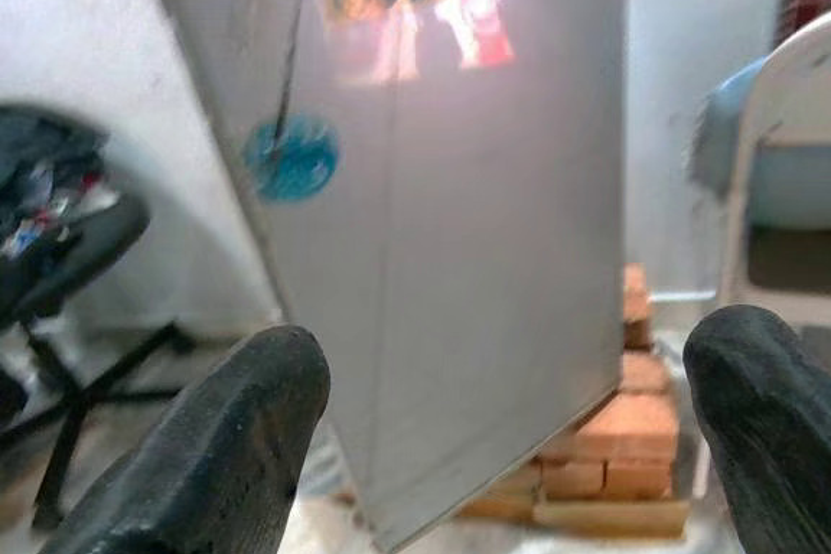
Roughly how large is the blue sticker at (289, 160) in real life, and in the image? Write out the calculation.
Real span ≈ 7.1 cm
Opposite edges: (249, 169), (338, 149)
Span in the image = √((338 - 249)² + (169 - 149)²) = 91 px
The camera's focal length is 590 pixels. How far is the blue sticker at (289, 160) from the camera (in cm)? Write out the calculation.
Depth = focal length · real span / span in the image = 590 · 7.1 / 91 = 46.0 cm
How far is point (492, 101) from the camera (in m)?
0.553
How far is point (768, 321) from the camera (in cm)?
9.0
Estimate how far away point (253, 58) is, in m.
0.391
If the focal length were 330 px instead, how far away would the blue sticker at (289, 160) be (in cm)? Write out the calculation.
Depth = focal length · real span / span in the image = 330 · 7.1 / 91 = 25.7 cm
